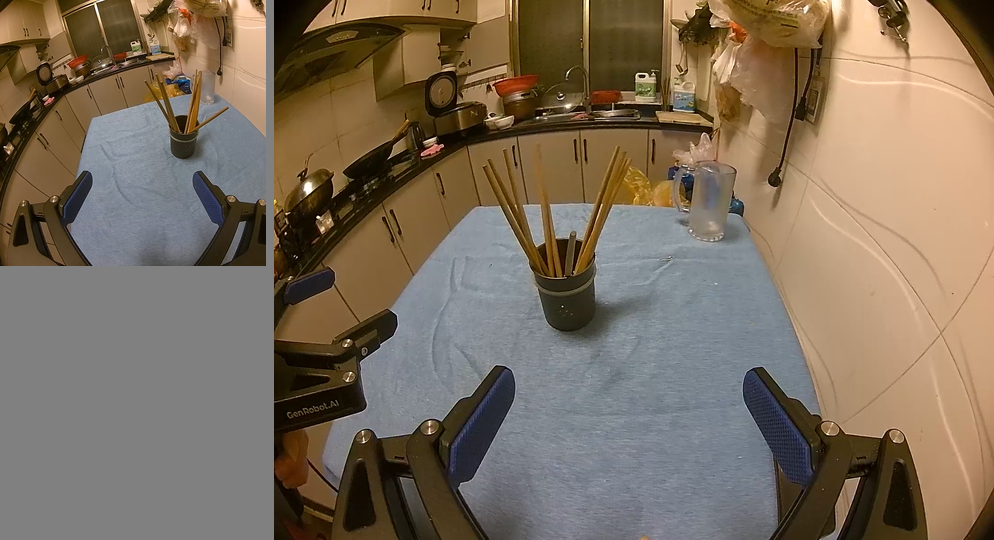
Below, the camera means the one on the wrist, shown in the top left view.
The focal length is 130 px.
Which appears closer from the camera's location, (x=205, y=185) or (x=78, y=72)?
(x=205, y=185)

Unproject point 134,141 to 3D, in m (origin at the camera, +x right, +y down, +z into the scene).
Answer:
(0.007, 0.028, 0.444)

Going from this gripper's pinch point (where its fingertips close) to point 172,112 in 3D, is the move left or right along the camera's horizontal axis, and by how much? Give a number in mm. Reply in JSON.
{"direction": "right", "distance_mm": 75}

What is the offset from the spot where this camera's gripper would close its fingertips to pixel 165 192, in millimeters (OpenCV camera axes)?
(68, 106, 147)

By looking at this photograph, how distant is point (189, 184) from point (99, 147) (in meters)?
0.337

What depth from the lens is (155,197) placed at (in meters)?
0.273

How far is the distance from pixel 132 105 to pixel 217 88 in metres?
1.091

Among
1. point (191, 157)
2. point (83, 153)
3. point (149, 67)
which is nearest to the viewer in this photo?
point (191, 157)

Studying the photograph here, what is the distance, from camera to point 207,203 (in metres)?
0.071

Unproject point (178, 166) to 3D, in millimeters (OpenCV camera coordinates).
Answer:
(124, 92, 323)

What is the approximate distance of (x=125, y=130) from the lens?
19.95 inches

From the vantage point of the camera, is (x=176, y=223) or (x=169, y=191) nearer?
(x=176, y=223)

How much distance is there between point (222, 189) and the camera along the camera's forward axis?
0.228m

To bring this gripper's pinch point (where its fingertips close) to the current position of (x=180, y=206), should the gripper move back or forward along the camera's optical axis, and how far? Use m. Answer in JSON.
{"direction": "forward", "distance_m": 0.107}

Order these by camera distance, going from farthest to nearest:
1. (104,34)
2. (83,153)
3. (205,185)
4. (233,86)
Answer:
1. (104,34)
2. (233,86)
3. (83,153)
4. (205,185)

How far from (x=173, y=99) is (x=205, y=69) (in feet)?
1.571

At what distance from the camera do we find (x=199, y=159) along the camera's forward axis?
317mm

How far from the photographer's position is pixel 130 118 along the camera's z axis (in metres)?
0.563

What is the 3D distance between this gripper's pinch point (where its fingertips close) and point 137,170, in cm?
23.0

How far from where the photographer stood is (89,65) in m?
1.568

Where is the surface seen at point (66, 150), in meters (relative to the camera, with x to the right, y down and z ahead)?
(-0.721, 0.183, 1.207)

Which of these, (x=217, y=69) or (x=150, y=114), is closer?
(x=150, y=114)

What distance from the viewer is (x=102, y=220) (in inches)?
9.93

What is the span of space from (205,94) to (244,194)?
0.445 m

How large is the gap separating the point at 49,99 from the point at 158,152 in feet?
4.714

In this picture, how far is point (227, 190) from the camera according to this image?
22.0 cm

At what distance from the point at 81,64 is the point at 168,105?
1693 mm
